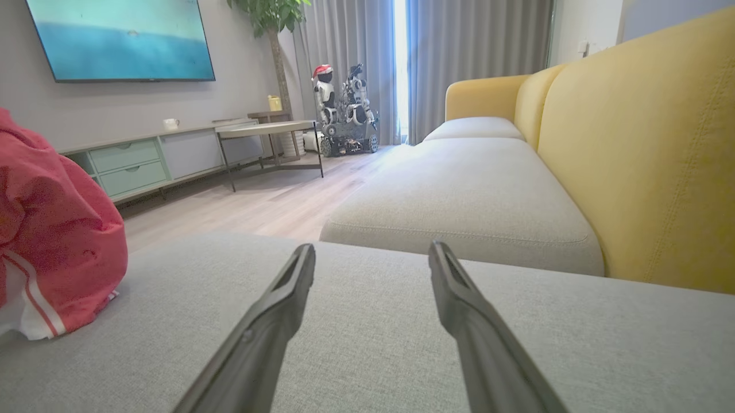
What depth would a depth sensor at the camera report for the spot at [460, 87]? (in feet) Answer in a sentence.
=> The camera sees the spot at [460, 87] at a depth of 8.4 feet.
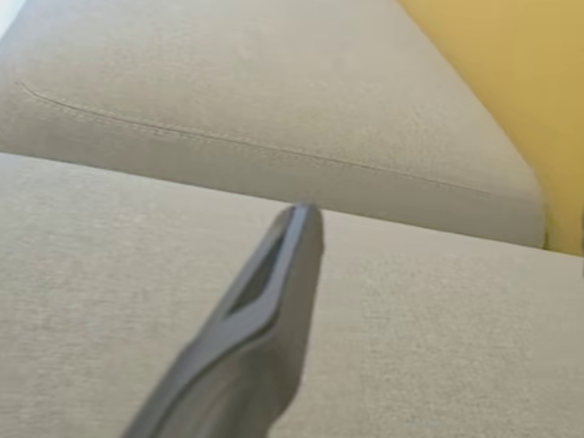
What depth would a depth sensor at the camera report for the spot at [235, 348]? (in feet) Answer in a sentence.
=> The camera sees the spot at [235, 348] at a depth of 0.3 feet.
